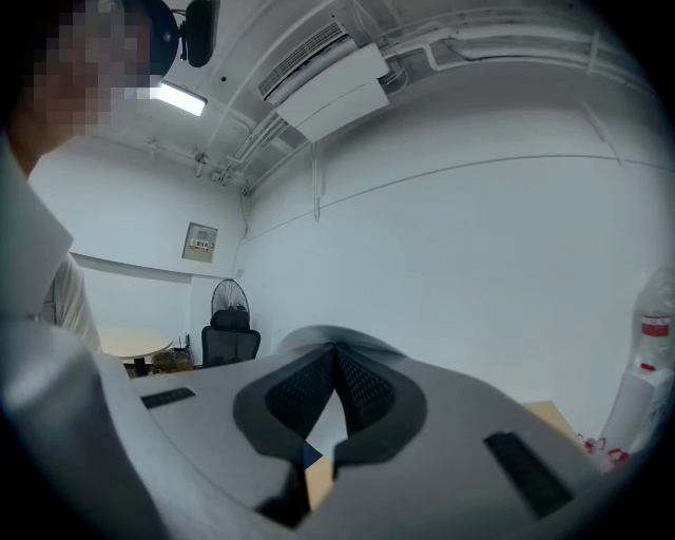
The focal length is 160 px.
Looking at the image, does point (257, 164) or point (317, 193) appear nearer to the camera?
point (317, 193)

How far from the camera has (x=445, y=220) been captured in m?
0.803

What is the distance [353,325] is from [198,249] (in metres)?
2.518

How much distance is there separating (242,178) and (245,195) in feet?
1.262

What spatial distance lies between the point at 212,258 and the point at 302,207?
1.762 m

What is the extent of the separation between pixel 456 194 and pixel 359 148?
3.266ft

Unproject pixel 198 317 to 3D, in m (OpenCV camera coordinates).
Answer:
(-2.125, 0.775, 1.894)

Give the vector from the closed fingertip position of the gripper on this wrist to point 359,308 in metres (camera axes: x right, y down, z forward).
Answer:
(0.148, 0.234, 0.967)

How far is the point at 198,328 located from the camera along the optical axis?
186.9cm

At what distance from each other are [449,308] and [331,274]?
0.848 m

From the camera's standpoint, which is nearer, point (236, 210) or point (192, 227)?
point (192, 227)

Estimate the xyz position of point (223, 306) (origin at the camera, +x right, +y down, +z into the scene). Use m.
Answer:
(-1.445, 0.492, 1.703)

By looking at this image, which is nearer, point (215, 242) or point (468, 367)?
point (468, 367)

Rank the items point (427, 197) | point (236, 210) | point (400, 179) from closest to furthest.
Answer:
point (427, 197) → point (400, 179) → point (236, 210)

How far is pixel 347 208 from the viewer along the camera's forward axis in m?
1.252

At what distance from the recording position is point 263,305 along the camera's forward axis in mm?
1844

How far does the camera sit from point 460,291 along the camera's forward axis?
71.6cm

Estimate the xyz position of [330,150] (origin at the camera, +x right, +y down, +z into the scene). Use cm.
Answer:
(-8.9, -129.7, 153.1)

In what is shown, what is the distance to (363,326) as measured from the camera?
1.035 metres

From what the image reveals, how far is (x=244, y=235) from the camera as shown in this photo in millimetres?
2544

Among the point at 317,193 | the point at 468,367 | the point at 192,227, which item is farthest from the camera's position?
the point at 192,227

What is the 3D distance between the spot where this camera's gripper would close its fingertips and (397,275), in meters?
0.916

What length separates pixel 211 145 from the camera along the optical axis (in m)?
1.548

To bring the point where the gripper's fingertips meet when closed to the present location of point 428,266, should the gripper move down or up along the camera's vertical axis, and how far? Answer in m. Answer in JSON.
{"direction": "up", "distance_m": 0.057}

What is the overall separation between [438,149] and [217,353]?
2.309 m

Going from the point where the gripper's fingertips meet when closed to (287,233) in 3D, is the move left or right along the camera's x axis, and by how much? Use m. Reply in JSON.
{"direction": "left", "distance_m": 0.567}

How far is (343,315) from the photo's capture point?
3.747 ft
